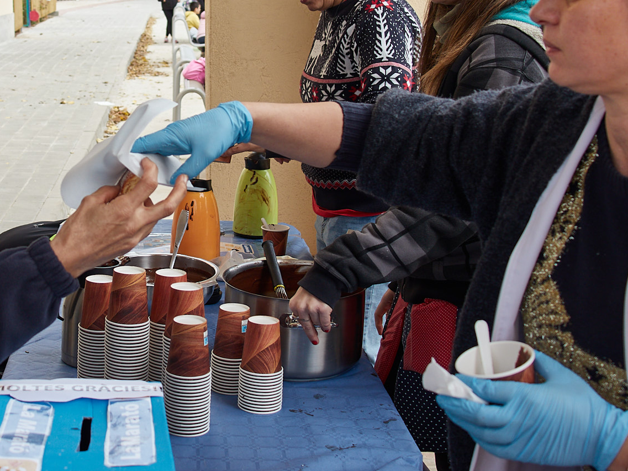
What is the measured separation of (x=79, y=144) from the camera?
8.77 metres

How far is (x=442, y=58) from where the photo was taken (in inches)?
93.3

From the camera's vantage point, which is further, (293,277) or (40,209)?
(40,209)

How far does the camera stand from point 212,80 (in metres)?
5.25

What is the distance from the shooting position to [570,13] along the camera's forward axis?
1.23 meters

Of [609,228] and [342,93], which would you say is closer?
[609,228]

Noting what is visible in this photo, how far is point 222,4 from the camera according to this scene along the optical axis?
17.0 ft

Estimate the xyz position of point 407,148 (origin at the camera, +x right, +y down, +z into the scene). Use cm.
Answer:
(18, -17, 157)

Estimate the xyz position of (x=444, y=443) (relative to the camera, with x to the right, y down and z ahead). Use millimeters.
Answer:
(348, 560, 2293)

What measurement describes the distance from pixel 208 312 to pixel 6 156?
259 inches

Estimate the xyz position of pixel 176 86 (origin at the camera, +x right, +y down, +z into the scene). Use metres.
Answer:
(-1.50, -1.62, 8.77)

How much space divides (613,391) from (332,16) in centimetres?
220

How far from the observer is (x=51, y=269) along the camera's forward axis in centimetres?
124

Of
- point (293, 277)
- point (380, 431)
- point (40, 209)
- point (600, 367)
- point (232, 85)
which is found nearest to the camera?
point (600, 367)

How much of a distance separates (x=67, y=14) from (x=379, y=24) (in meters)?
27.5

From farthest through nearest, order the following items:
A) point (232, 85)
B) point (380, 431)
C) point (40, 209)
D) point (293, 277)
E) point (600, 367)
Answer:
point (40, 209)
point (232, 85)
point (293, 277)
point (380, 431)
point (600, 367)

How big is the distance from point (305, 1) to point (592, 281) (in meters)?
2.24

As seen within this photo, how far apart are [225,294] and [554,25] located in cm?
115

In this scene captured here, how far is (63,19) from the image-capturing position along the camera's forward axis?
25.5m

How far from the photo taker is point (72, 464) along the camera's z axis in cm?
114

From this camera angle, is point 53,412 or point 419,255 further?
point 419,255

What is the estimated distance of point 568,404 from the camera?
1.14 metres

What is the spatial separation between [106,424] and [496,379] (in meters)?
0.59
